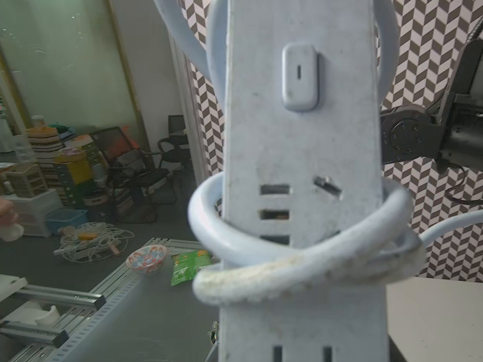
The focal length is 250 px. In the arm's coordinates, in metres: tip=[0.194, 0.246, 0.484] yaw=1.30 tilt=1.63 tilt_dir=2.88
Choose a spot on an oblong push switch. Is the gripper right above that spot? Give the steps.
Oblong push switch: at (299, 53)
Spot straight below the gripper: (293, 333)
Gap right in the picture ≈ -0.002 m
Gap up in the picture ≈ 0.013 m
Picture right, in the arm's axes = (cos(yaw), sin(yaw)) = (cos(1.30), sin(1.30)) = (0.267, 0.964)
Picture up, in the arm's axes = (-sin(yaw), cos(yaw)) = (-0.964, 0.267)
Move = gap right · picture right + gap up · picture up = -0.002 · (0.267, 0.964) + 0.013 · (-0.964, 0.267) = (-0.013, 0.002) m
Goal = tip + move = (0.194, 0.246) + (-0.013, 0.002) = (0.181, 0.248) m
Length of the move = √((-0.013)² + 0.002²) = 0.013 m
Lined up (within 0.02 m)? 0.013 < 0.02, so yes
